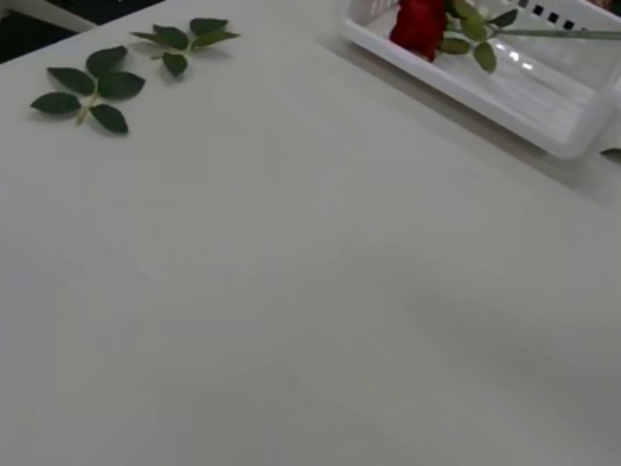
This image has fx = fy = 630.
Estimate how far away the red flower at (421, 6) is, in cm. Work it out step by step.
Actual span ≈ 6.3 cm
Edges: (402, 0), (446, 15)
Span in pixels = √((446 - 402)² + (15 - 0)²) = 46 px
Distance = focal length × actual span / span in pixels = 630 × 6.3 / 46 = 86.3 cm
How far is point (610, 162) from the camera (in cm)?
81.4
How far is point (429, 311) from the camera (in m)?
0.55
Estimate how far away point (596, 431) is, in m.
0.50
